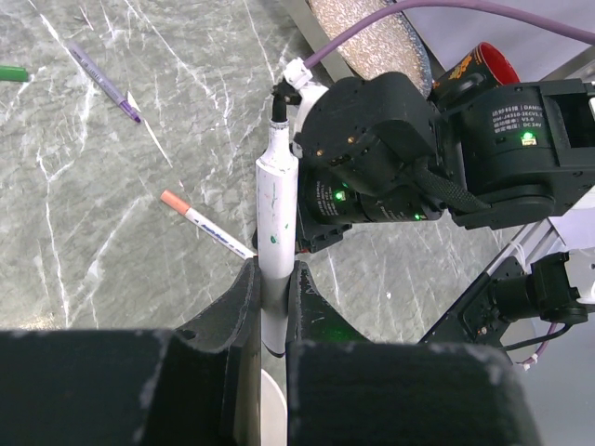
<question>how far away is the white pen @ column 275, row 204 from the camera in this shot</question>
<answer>11.0 centimetres</answer>
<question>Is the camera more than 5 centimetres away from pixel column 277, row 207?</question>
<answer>Yes</answer>
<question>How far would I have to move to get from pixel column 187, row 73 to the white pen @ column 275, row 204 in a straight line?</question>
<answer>39.8 centimetres</answer>
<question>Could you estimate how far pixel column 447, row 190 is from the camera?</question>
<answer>22.0 centimetres</answer>
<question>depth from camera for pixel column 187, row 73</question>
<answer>44.2 centimetres</answer>
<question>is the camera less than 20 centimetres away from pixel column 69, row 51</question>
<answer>No</answer>
